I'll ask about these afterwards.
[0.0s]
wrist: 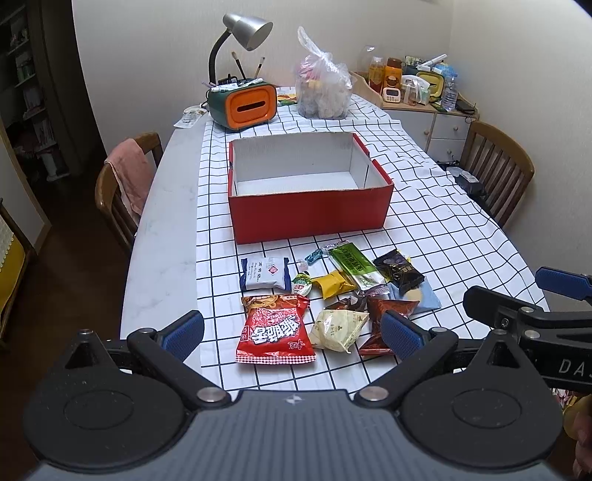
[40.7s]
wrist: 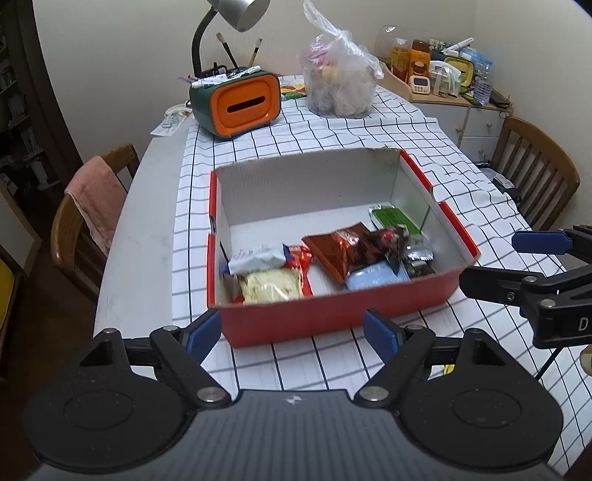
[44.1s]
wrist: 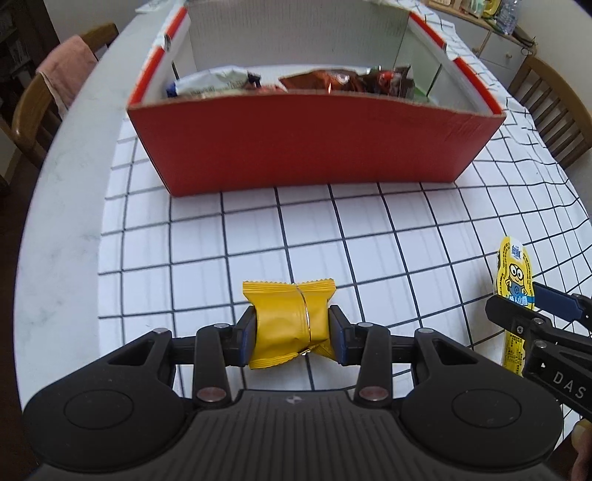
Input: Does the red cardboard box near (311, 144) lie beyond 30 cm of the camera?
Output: No.
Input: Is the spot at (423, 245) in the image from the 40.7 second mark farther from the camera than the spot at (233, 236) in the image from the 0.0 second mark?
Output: No.
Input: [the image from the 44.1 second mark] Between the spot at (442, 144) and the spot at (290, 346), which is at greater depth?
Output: The spot at (442, 144).
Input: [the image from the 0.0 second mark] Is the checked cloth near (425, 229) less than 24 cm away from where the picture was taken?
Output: No.
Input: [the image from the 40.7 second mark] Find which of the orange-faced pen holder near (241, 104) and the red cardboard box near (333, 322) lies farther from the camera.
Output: The orange-faced pen holder.
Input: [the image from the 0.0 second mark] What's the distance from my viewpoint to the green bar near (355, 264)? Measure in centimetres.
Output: 43.2 cm.
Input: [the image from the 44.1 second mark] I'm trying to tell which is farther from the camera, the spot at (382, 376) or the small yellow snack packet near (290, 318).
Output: The small yellow snack packet near (290, 318).
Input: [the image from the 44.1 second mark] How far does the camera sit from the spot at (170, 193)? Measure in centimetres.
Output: 22.3 cm.
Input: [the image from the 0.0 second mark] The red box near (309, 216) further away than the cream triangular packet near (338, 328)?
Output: Yes.
